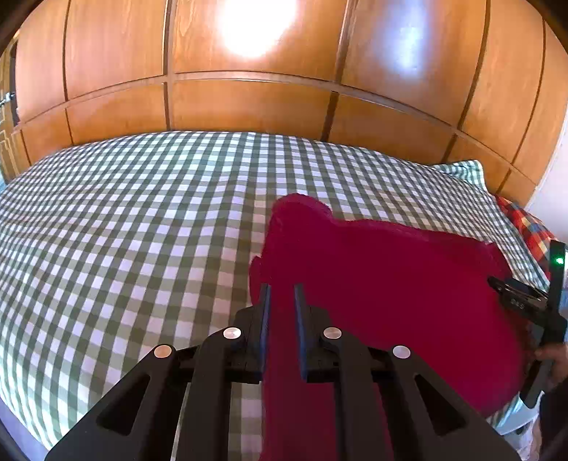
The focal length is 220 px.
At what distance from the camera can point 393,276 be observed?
0.212 metres

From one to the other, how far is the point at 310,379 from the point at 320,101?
561 millimetres

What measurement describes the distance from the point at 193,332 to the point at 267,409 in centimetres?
8.7

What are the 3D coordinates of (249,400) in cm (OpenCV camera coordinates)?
(-2.6, 12.6, 13.0)

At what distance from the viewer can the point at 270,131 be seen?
1.758ft

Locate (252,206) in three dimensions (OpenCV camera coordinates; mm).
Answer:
(-41, -31, 290)

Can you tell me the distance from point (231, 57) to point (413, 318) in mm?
597

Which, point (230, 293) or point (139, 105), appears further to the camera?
point (139, 105)

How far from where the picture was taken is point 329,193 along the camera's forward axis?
0.344 meters

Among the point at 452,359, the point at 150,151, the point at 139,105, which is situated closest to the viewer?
the point at 452,359

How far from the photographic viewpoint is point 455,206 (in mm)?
416

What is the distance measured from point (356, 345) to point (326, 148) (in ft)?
1.500

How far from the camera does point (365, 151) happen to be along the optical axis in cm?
50.7

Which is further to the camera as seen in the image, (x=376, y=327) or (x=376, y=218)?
(x=376, y=218)

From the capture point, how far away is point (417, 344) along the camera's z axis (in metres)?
0.170

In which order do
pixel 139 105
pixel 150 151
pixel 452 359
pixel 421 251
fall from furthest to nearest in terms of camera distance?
pixel 139 105 → pixel 150 151 → pixel 421 251 → pixel 452 359

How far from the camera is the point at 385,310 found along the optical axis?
0.189 meters

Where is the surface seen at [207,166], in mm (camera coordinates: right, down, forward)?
(-128, -108, 354)

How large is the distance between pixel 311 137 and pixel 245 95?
7.92 inches

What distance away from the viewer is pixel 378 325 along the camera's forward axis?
0.180 m

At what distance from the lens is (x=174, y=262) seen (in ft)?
0.692

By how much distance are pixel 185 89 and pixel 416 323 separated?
2.118ft
